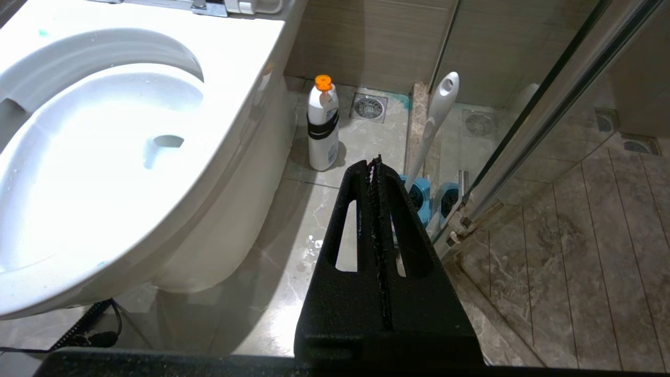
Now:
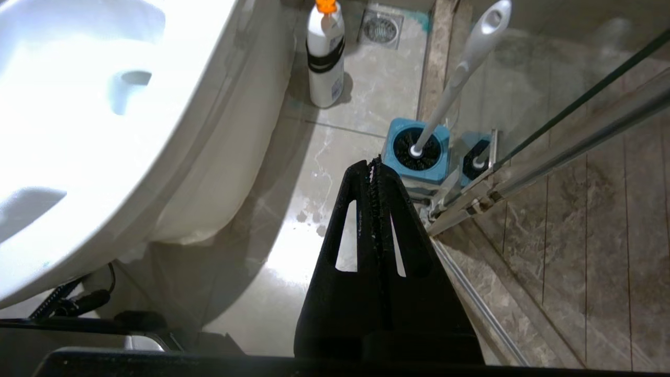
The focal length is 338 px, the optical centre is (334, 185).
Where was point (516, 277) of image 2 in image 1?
[505, 320]
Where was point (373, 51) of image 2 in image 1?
[363, 124]
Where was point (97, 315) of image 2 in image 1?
hidden
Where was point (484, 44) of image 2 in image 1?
[444, 103]
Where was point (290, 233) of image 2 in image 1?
[290, 282]
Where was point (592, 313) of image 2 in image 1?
[583, 355]
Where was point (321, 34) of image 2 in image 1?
[319, 107]
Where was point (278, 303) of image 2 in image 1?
[277, 350]
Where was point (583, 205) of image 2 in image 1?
[559, 251]
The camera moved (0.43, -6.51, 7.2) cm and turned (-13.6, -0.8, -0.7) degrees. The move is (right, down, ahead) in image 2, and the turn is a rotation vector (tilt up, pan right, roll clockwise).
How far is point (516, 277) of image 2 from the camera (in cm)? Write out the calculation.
In image 1: (505, 320)
Lens distortion: small
With the camera's turn undone = (505, 320) rotated by (13.6, 0.8, 0.7) degrees = (499, 236)
Shift in y = 236 - 277 = -41 px
Pixels from centre = 236 - 185 = 51 px
Depth = (focal length * move down - pixels from centre * move ahead) / shift = (338 * (-6.51) - 51 * 7.2) / (-41) = (-2200.38 - 367.2) / (-41) = -2567.58 / (-41) = 62.6 cm
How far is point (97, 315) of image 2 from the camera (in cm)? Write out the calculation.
In image 1: hidden, so can't triangulate
Estimated depth ≈ 61.6 cm
